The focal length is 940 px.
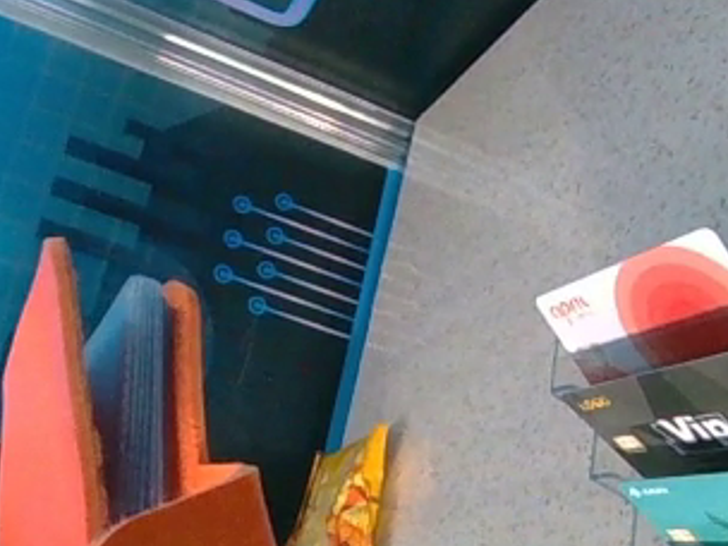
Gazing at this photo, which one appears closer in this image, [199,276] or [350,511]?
[350,511]

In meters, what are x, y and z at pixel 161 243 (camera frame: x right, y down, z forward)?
(-0.190, -0.027, 0.874)

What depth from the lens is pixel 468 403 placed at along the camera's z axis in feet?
1.997

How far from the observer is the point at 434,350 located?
0.691 meters

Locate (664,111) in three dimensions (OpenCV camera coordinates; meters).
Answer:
(0.158, -0.084, 0.523)

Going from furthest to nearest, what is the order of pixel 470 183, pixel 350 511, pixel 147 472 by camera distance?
1. pixel 470 183
2. pixel 350 511
3. pixel 147 472

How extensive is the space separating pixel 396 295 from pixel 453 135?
0.143 metres

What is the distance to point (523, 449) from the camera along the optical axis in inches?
20.62

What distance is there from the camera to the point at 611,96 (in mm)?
587

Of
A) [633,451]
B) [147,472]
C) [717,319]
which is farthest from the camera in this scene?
[633,451]

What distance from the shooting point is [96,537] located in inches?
4.13

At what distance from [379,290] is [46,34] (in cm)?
39.6

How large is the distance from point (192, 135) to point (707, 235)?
0.715 m

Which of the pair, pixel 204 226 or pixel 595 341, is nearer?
pixel 595 341

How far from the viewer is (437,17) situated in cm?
83.8

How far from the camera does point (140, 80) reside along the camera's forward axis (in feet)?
3.002

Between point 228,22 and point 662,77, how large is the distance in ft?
1.578

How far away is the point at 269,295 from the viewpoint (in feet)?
2.958

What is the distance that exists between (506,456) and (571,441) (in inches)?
2.41

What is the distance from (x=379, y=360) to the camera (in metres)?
0.790

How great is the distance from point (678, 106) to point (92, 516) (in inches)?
18.25

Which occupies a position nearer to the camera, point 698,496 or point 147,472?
point 147,472

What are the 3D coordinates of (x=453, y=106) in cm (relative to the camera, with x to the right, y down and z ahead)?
(7.6, -14.2, 84.8)
